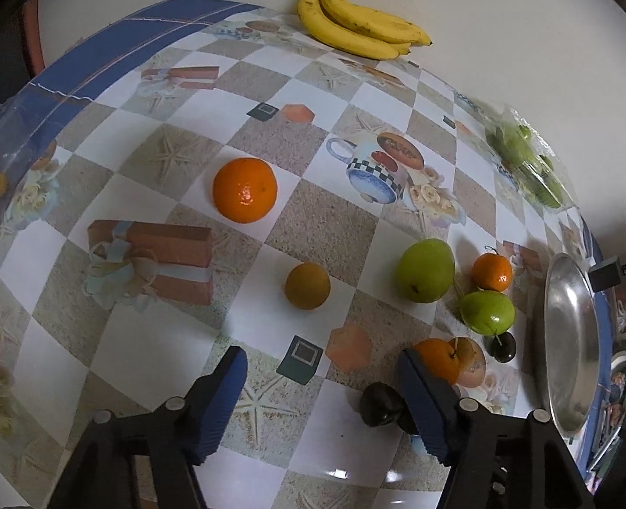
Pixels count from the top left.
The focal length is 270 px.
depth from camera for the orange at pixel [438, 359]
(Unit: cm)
13.8 centimetres.
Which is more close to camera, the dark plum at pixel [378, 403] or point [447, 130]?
The dark plum at pixel [378, 403].
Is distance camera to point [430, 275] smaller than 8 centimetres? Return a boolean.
False
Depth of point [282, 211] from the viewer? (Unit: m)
0.181 metres.
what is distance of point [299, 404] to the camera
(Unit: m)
0.135 metres.
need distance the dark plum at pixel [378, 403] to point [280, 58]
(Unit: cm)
34.7 centimetres.
